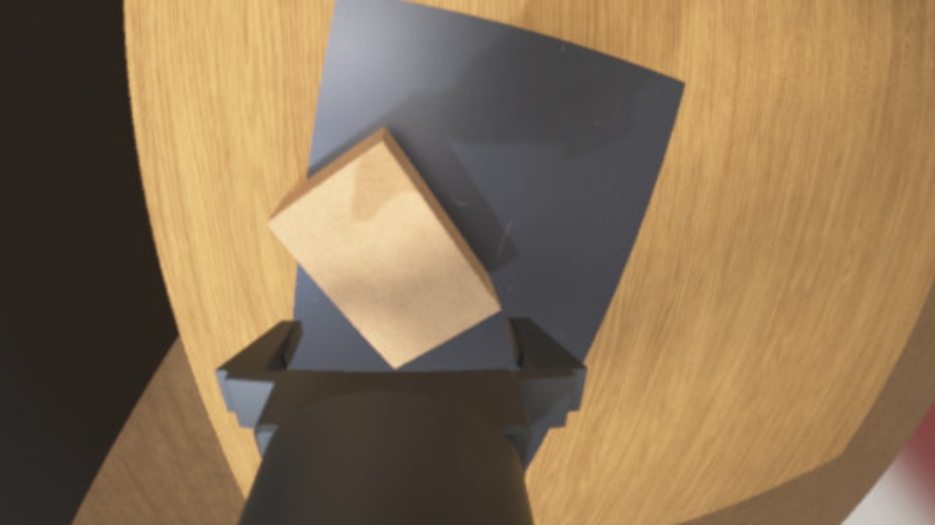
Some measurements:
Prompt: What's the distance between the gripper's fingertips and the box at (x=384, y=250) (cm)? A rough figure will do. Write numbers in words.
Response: seven centimetres

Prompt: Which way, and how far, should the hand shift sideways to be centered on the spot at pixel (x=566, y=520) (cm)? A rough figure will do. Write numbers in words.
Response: seventeen centimetres to the right

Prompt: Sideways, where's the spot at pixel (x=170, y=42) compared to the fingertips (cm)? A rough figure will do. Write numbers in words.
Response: fourteen centimetres to the left

